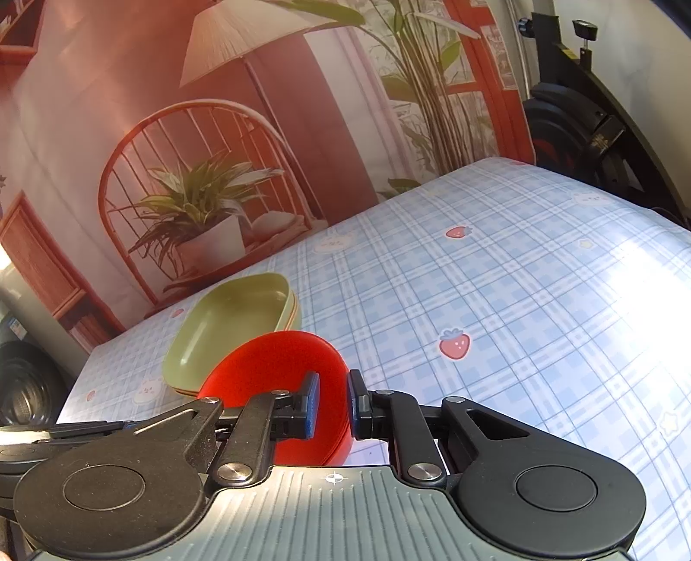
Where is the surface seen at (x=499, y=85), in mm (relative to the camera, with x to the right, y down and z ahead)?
(343, -440, 485)

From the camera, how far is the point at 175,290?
661 mm

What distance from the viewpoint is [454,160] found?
582 mm

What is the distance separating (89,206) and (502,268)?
719 millimetres

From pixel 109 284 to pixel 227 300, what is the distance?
1.491ft

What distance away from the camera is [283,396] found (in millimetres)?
98

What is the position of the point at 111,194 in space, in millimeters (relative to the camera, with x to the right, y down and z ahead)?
(-434, -212, 511)

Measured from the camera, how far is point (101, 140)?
0.445m

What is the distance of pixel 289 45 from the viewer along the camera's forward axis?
42.0 cm

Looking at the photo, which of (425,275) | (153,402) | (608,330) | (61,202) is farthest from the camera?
(61,202)

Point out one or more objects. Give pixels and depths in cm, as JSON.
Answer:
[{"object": "table", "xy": [518, 302], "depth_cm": 23.7}]

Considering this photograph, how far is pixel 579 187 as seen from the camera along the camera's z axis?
313mm

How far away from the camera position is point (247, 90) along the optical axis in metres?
0.459

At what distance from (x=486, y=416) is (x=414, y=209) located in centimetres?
39.8

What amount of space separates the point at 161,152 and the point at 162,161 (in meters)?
0.019

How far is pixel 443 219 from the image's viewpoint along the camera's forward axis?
38.0 cm

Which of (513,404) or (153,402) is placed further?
(153,402)

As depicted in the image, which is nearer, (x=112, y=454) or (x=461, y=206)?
(x=112, y=454)
